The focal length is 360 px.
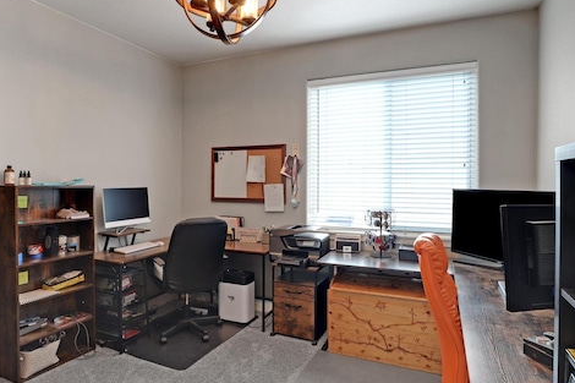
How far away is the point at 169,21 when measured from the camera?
3048 mm

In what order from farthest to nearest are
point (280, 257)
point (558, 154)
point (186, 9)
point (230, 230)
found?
point (230, 230)
point (280, 257)
point (186, 9)
point (558, 154)

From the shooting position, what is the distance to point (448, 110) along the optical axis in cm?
321

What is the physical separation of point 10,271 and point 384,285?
9.19 feet

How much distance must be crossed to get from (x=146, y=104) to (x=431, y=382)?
11.8 ft

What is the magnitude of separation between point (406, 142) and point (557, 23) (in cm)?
132

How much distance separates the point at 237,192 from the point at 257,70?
1.36 metres

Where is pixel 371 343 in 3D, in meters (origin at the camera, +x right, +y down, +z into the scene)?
(0.65, 1.19, 2.88)

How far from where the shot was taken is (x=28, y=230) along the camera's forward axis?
270 cm

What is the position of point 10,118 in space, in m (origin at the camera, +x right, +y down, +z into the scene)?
(-2.03, -0.54, 2.56)

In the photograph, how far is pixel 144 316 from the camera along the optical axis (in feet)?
11.1

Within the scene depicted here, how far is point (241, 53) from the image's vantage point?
12.8 feet

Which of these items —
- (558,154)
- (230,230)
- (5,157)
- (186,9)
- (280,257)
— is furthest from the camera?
(230,230)

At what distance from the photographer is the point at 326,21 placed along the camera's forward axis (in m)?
3.11

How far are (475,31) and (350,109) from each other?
121 cm

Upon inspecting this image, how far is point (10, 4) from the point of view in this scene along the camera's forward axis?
2.52 m

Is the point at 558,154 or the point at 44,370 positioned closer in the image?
the point at 558,154

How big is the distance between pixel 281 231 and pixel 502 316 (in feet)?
6.54

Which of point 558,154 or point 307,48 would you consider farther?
point 307,48

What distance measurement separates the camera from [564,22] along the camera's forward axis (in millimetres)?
2281

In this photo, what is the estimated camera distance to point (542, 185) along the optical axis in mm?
2738

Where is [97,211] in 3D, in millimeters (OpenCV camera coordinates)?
(-1759, 179, 3274)

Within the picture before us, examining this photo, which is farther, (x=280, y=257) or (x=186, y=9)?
(x=280, y=257)
